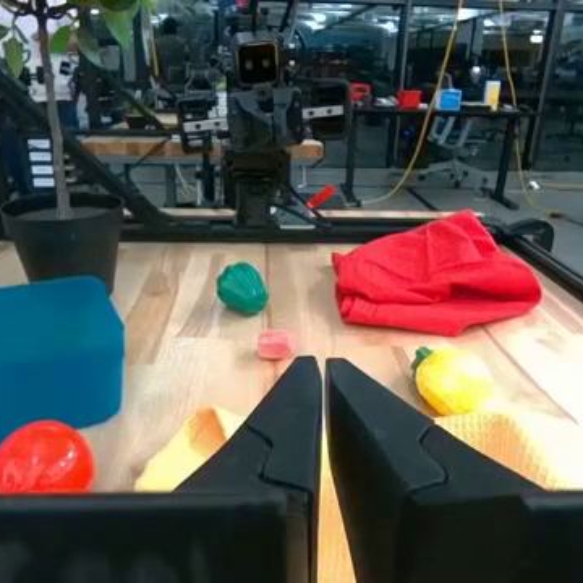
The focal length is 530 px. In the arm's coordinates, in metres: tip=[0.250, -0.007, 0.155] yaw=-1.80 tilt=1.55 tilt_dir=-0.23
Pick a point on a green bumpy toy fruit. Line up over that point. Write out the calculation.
Green bumpy toy fruit: at (242, 285)
Spot straight below the gripper: below the image
Gap right in the image ≈ -0.046 m
Gap up in the image ≈ 0.391 m
Image right, in the arm's axes = (cos(yaw), sin(yaw)) = (cos(-1.80), sin(-1.80)) = (-0.227, -0.974)
Image up, in the arm's axes = (-sin(yaw), cos(yaw)) = (0.974, -0.227)
Move = gap right · image right + gap up · image up = -0.046 · (-0.227, -0.974) + 0.391 · (0.974, -0.227) = (0.391, -0.044) m
Goal = tip + move = (0.250, -0.007) + (0.391, -0.044) = (0.641, -0.051) m
Distance to move = √(0.391² + (-0.044)²) = 0.393 m
Lined up before the move (within 0.02 m)? 0.393 ≥ 0.02, so no
